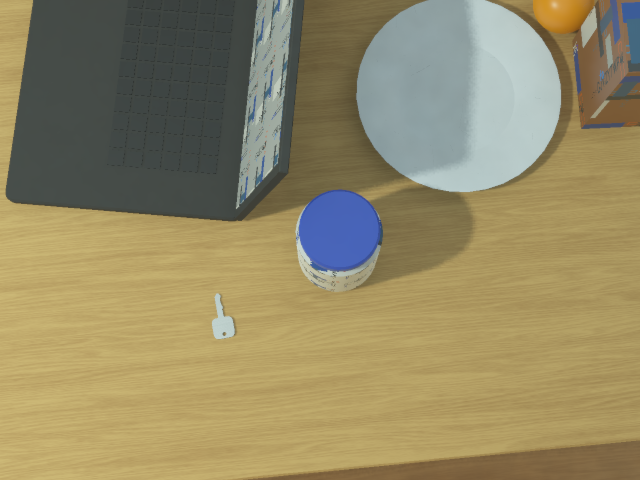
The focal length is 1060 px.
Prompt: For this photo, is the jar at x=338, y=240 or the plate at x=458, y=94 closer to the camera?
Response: jar

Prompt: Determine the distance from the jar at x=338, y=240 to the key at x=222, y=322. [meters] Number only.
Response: 0.178

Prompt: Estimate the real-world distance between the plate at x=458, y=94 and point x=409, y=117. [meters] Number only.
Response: 0.057

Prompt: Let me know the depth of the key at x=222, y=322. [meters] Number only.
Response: 1.060

